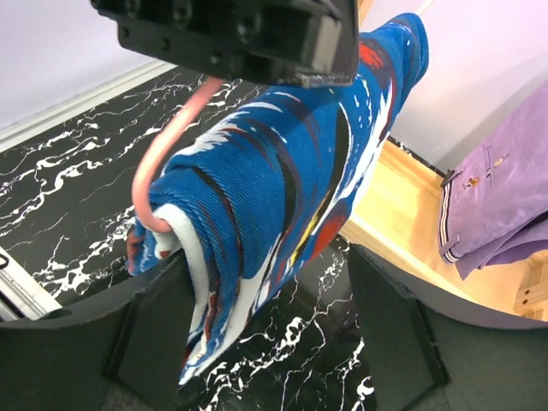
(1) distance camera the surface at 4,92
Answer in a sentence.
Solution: The image puts the surface at 4,92 at a depth of 571 mm.
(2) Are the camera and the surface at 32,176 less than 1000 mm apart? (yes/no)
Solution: yes
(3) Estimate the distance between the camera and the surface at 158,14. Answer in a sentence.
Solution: The distance from the camera to the surface at 158,14 is 93 mm.
